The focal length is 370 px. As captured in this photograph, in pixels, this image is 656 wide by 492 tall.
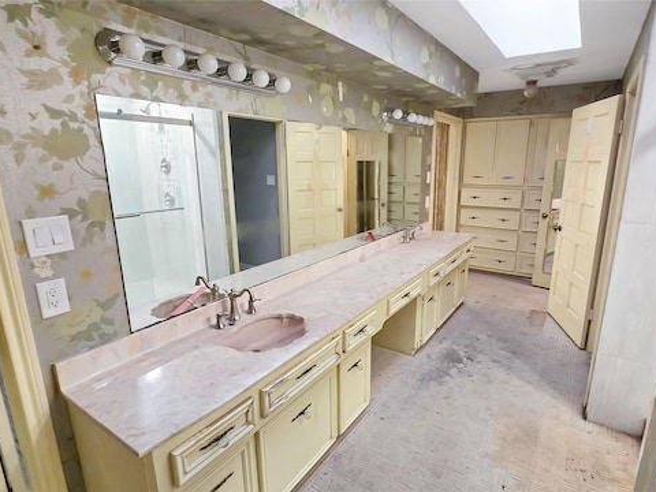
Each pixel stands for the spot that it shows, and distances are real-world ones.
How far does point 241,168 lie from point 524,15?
7.67ft

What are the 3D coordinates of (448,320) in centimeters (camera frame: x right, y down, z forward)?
(118, 73, 350)

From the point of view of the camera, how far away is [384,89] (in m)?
2.75

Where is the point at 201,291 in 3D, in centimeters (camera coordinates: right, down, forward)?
(-60, 22, 177)

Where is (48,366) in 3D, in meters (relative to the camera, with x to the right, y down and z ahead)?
(-0.91, 0.40, 1.25)

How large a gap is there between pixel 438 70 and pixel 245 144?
1578 millimetres

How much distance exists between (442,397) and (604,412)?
92 cm

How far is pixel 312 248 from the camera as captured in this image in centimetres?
245

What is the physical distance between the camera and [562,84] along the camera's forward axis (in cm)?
390

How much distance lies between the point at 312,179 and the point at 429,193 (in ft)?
6.41

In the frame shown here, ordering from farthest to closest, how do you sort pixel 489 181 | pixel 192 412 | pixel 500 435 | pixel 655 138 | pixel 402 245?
pixel 489 181, pixel 402 245, pixel 500 435, pixel 655 138, pixel 192 412

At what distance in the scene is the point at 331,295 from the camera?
210 centimetres

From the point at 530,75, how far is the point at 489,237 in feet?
6.60

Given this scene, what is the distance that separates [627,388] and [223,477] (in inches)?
84.3

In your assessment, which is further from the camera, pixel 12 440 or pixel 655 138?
pixel 655 138

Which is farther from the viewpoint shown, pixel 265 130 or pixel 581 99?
pixel 581 99

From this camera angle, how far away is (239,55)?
5.67 ft

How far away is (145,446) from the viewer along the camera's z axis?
1.01 meters

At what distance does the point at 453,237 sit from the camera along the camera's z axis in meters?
3.64

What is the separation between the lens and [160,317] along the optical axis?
1.57m

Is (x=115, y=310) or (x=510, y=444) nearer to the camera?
(x=115, y=310)

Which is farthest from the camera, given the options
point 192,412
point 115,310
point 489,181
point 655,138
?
point 489,181

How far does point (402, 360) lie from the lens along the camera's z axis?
2821 millimetres
